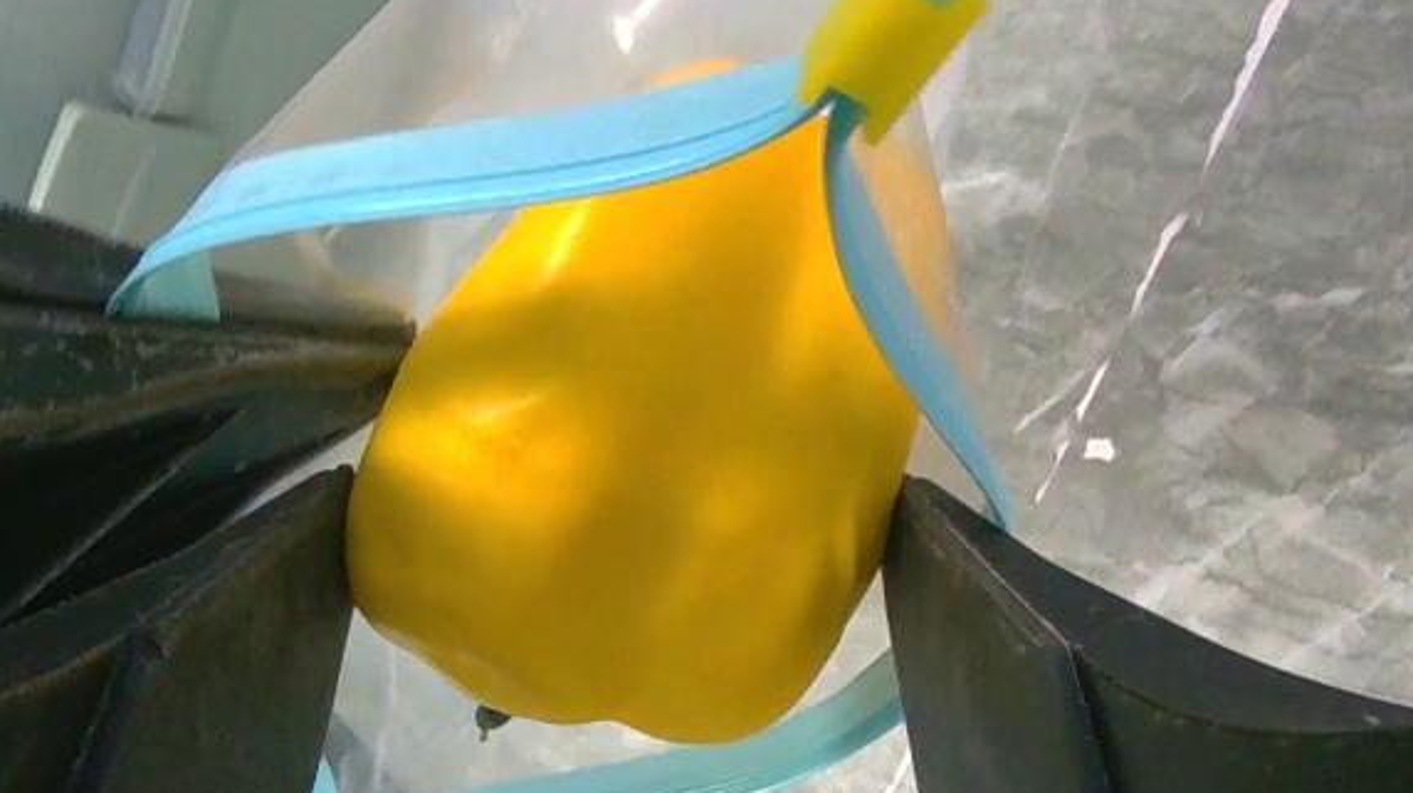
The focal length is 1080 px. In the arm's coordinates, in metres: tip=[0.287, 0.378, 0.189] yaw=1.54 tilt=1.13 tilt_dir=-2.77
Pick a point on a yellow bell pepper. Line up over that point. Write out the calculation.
Yellow bell pepper: at (641, 470)
Going straight down, the gripper lands at: (627, 500)
Offset right in the image ≈ 0.018 m
Offset up in the image ≈ 0.004 m
Image right, in the arm's axes = (cos(yaw), sin(yaw)) = (cos(1.54), sin(1.54)) = (0.031, 1.000)
Image up, in the arm's axes = (-sin(yaw), cos(yaw)) = (-1.000, 0.031)
Move = offset right × image right + offset up × image up = 0.018 × (0.031, 1.000) + 0.004 × (-1.000, 0.031) = (-0.003, 0.018) m
Target = tip + move = (0.287, 0.378) + (-0.003, 0.018) = (0.284, 0.396) m
Distance to move = √((-0.003)² + 0.018²) = 0.018 m
Lined up before moving (within 0.02 m)? 0.018 < 0.02, so yes
